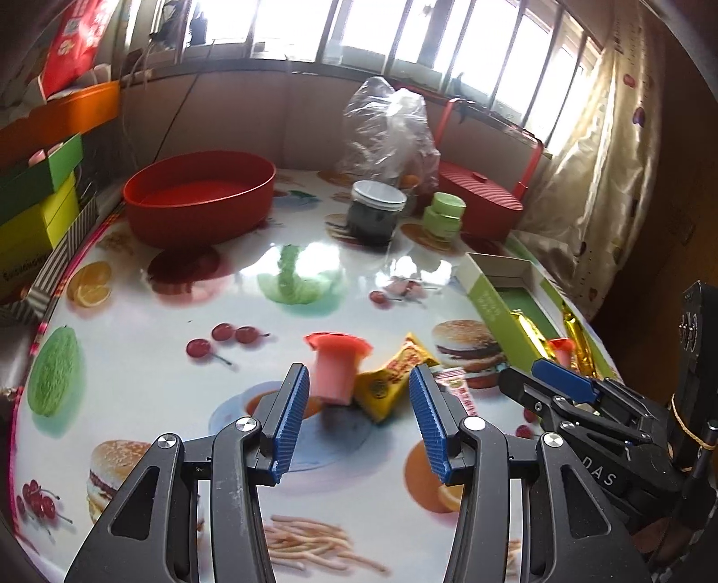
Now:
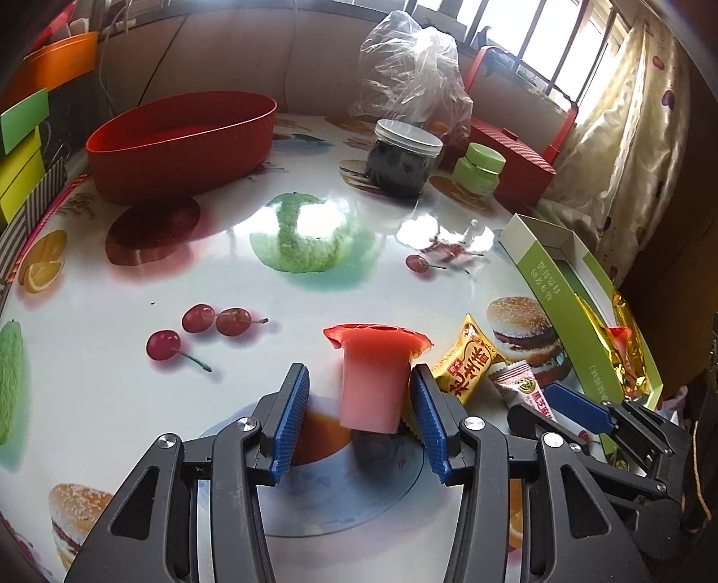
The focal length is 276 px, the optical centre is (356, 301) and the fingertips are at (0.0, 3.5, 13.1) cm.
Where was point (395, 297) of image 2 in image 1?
[360, 321]
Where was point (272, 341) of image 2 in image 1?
[272, 347]
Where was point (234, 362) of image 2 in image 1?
[247, 360]
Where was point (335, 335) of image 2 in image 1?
[312, 341]
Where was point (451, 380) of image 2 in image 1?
[388, 374]
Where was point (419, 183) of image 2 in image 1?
[389, 231]
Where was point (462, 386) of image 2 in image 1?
[397, 378]
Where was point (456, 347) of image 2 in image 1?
[396, 353]
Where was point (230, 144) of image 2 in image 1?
[239, 206]
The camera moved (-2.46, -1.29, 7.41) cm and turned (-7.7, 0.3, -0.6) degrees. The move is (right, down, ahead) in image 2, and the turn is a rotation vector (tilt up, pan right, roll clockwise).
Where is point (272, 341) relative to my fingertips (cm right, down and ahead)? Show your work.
Same point in image 1: (272, 347)
Lens distortion: small
Without the rotation = (272, 347) rotated by (7.7, -0.3, 0.6) degrees = (271, 309)
Shift in y = 309 - 341 = -32 px
Pixels from centre = 309 - 301 = 8 px
Depth = (focal length · move down - pixels from centre · move ahead) / shift = (276 · (-1.29) - 8 · 7.41) / (-32) = (-356.04 - 59.28) / (-32) = -415.32 / (-32) = 13.0 cm
Right of the camera ≈ -4.1 cm
Down from the camera ≈ 2.0 cm
From the fingertips = (right, down, depth) - fingertips = (-4.1, 2.0, 13.0) - (0.0, 3.5, 13.1) = (-4.1, -1.5, -0.1) cm
Between the fingers? maybe
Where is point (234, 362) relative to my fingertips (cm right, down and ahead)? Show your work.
Same point in image 1: (247, 360)
Lens distortion: small
Without the rotation = (247, 360) rotated by (7.7, -0.3, 0.6) degrees = (247, 321)
Shift in y = 321 - 362 = -41 px
Pixels from centre = 321 - 301 = 20 px
Depth = (focal length · move down - pixels from centre · move ahead) / shift = (276 · (-1.29) - 20 · 7.41) / (-41) = (-356.04 - 148.2) / (-41) = -504.24 / (-41) = 12.3 cm
Right of the camera ≈ -6.0 cm
Down from the camera ≈ 3.0 cm
From the fingertips = (right, down, depth) - fingertips = (-6.0, 3.0, 12.3) - (0.0, 3.5, 13.1) = (-6.0, -0.5, -0.8) cm
Between the fingers? no
